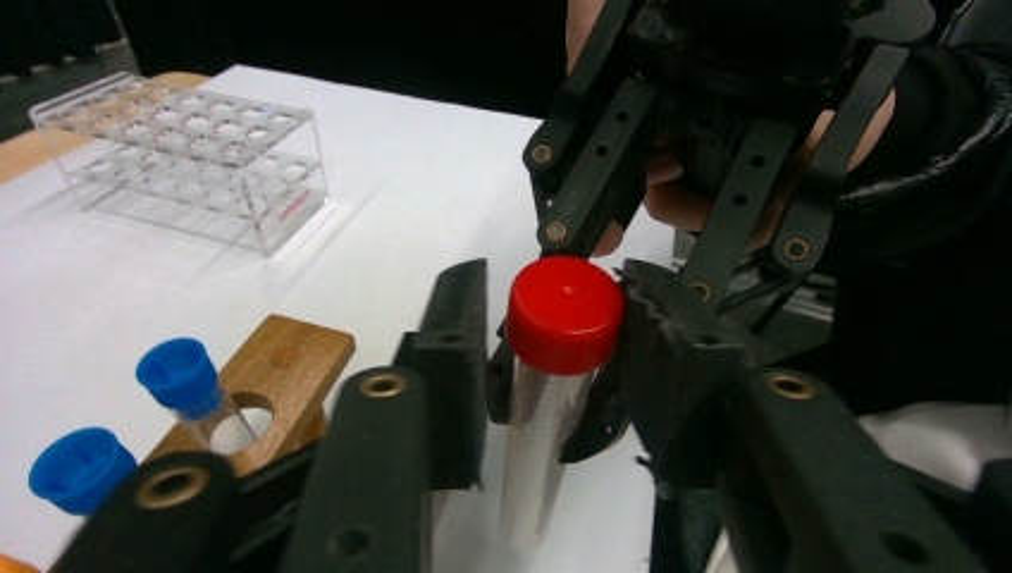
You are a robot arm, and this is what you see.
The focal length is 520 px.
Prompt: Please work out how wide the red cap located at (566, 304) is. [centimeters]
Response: Approximately 2.1 cm.

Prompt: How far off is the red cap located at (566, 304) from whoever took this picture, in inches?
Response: That's 3.7 in.

